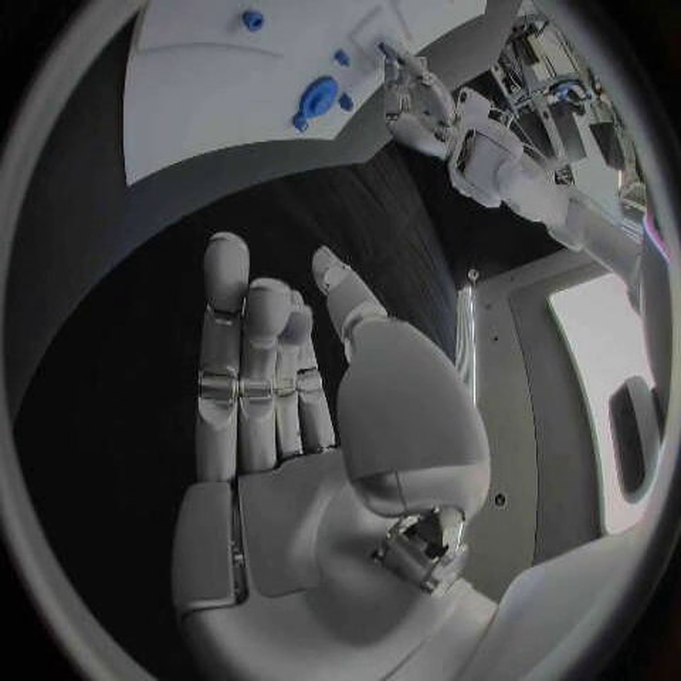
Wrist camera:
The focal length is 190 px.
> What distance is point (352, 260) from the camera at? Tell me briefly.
Close to 1.07 meters.
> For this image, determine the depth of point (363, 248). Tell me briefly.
Depth: 1.16 meters.
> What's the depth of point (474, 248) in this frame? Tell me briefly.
About 2.55 meters.
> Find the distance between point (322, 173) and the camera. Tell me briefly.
Roughly 0.96 meters.
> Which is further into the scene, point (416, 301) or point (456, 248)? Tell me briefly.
Point (456, 248), by depth.
